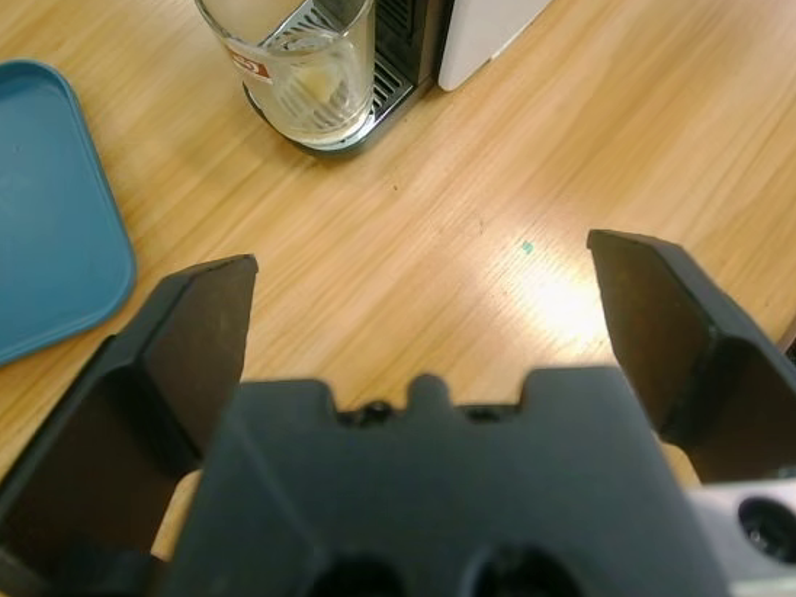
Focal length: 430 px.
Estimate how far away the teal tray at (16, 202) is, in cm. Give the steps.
Physical size ≈ 17.0 cm
Edge pixels: (39, 64), (39, 349)
Apparent size = 349 − 64 = 285 px
Distance = focal length × physical size / apparent size = 430 × 17.0 / 285 = 25.6 cm
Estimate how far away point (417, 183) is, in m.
0.276
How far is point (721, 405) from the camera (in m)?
0.077
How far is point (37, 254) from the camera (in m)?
0.246
